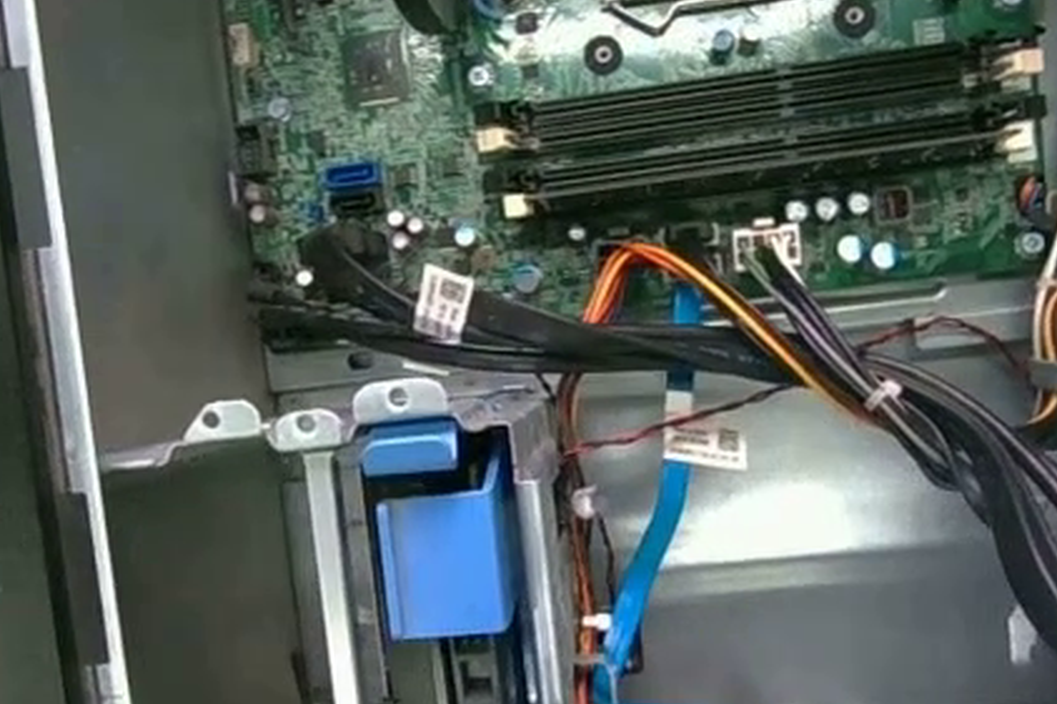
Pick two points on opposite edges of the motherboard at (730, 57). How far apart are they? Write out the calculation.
Real size: about 24.1 cm
Edges: (231, 57), (1038, 57)
Size in pixels = 1038 - 231 = 807 px
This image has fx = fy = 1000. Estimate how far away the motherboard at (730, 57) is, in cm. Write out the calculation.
Distance = focal length * real size / size in pixels = 1000 * 24.1 / 807 = 29.9 cm
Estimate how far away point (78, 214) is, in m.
0.220
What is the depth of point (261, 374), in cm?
33.1
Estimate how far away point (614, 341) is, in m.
0.250
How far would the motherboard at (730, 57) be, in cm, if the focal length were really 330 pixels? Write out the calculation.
Distance = focal length * real size / size in pixels = 330 * 24.1 / 807 = 9.9 cm
